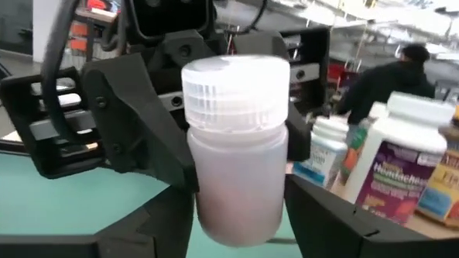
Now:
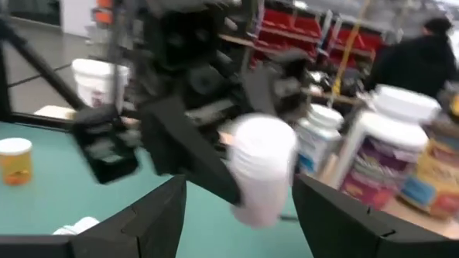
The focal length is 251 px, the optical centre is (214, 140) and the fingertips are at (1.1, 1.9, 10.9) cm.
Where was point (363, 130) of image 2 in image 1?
[379, 136]
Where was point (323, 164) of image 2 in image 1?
[333, 177]
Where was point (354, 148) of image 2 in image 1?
[372, 156]
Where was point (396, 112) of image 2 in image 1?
[413, 116]
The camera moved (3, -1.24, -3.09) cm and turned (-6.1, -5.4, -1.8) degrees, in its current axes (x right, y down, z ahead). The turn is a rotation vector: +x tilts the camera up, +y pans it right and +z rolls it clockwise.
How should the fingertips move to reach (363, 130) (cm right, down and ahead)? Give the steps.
In image 1: (379, 136)
Lens distortion: small
Corrected for the turn = (379, 136) rotated by (6.1, 5.4, 1.8) degrees = (417, 114)
Disparity in x = 417 - 363 = 54 px
Pixels from centre = 417 - 214 = 203 px
Depth = (focal length * move right - pixels from centre * move ahead) / disparity = (251 * 3 - 203 * (-3.09)) / 54 = (753 - (-627.27)) / 54 = 1380.27 / 54 = 25.6 cm
Right of the camera = (x - centre x) * depth / focal length = (363 - 214) * 25.6 / 251 = 15.2 cm
Down from the camera = (y - centre y) * depth / focal length = (130 - 140) * 25.6 / 251 = -1.0 cm
Offset = (right, down, depth) - fingertips = (15.2, -1.0, 25.6) - (1.1, 1.9, 10.9) = (14.1, -2.9, 14.7) cm
Between the fingers? no
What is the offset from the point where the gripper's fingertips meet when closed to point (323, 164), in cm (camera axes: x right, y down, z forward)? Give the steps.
In image 1: (333, 177)
Lens distortion: small
Corrected for the turn = (333, 177) rotated by (6.1, 5.4, 1.8) degrees = (361, 155)
Disparity in x = 361 - 323 = 38 px
Pixels from centre = 361 - 214 = 147 px
Depth = (focal length * move right - pixels from centre * move ahead) / disparity = (251 * 3 - 147 * (-3.09)) / 38 = (753 - (-454.23)) / 38 = 1207.23 / 38 = 31.8 cm
Right of the camera = (x - centre x) * depth / focal length = (323 - 214) * 31.8 / 251 = 13.8 cm
Down from the camera = (y - centre y) * depth / focal length = (164 - 140) * 31.8 / 251 = 3.0 cm
Offset = (right, down, depth) - fingertips = (13.8, 3.0, 31.8) - (1.1, 1.9, 10.9) = (12.7, 1.1, 20.9) cm
Between the fingers? no
